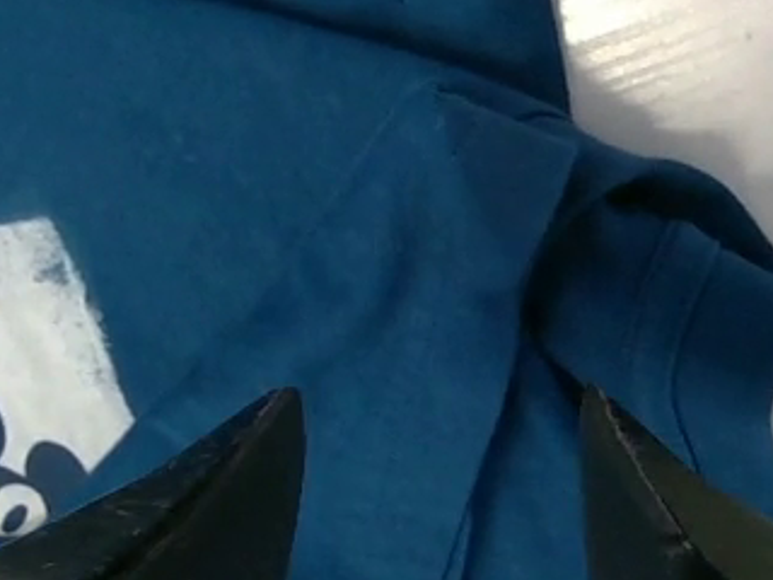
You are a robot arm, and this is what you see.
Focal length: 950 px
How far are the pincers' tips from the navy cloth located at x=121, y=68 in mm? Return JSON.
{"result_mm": 117}
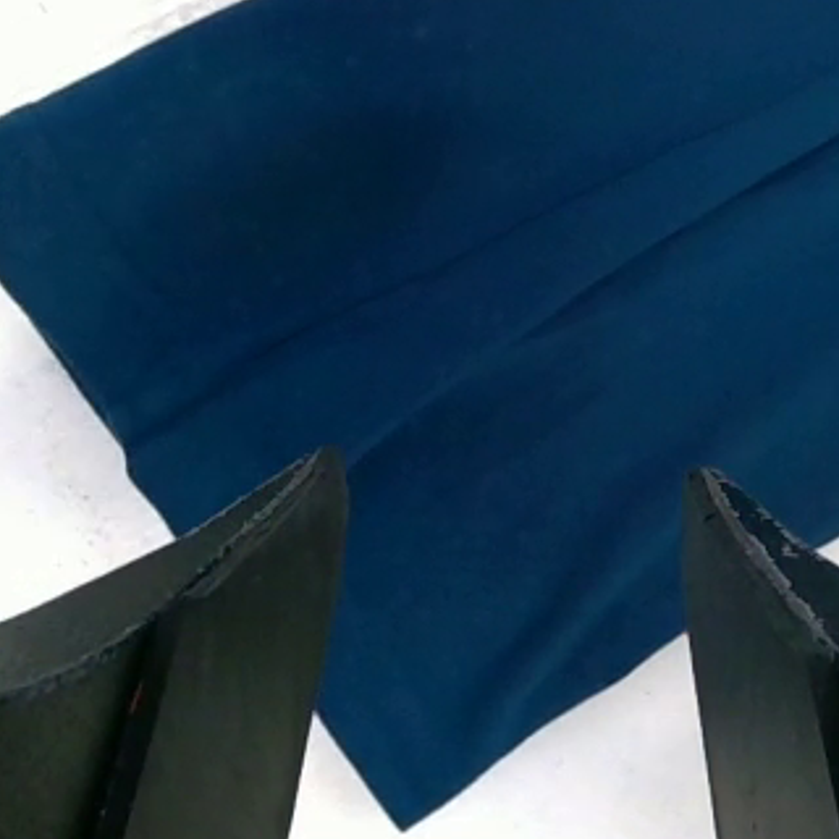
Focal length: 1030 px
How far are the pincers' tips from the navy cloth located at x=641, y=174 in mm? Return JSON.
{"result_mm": 128}
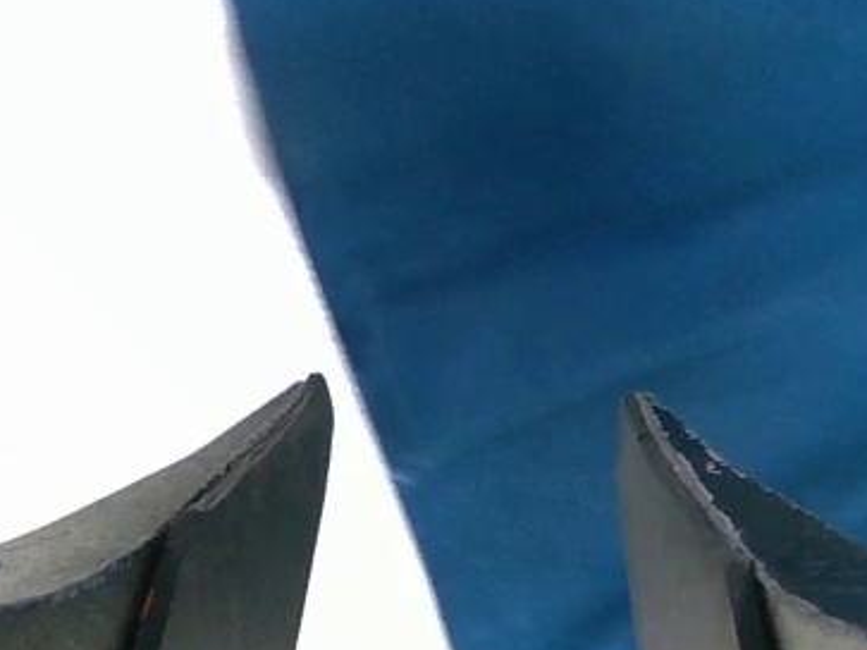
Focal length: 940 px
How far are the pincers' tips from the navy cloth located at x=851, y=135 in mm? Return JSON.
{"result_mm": 110}
